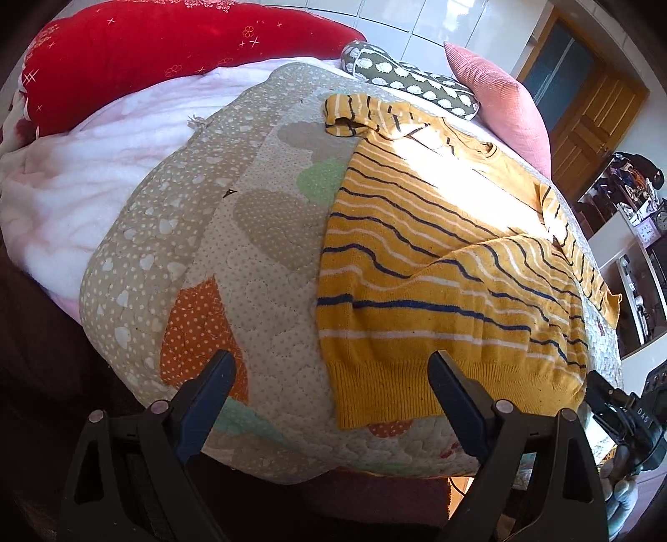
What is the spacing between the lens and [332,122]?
0.958 ft

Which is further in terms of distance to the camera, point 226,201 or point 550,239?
point 550,239

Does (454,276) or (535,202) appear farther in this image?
(535,202)

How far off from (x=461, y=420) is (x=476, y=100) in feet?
2.69

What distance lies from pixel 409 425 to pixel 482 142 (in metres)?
0.55

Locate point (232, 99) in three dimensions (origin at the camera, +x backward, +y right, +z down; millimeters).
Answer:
(-304, -154, -280)

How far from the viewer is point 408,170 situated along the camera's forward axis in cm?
28.9

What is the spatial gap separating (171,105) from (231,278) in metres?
0.36

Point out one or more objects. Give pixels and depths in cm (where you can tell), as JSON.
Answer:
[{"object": "pink pillow", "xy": [500, 96], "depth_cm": 40.0}, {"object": "red pillow", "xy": [167, 54]}, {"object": "wooden door", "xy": [592, 109]}, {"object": "green patterned cushion", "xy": [417, 84], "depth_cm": 50.1}, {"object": "yellow sweater", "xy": [438, 267], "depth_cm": 18.1}, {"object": "quilt", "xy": [259, 259], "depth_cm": 17.1}]

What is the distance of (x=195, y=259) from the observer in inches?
6.28

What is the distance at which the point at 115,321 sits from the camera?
5.09 inches

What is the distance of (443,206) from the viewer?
264 millimetres

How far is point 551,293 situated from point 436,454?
250 millimetres

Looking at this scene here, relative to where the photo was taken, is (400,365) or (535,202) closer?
(400,365)

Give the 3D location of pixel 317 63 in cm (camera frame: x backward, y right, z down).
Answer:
(-46.2, -3.6, -53.2)

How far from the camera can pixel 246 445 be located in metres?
0.19

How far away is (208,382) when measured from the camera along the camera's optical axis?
0.265ft

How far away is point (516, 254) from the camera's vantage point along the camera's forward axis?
0.23 metres
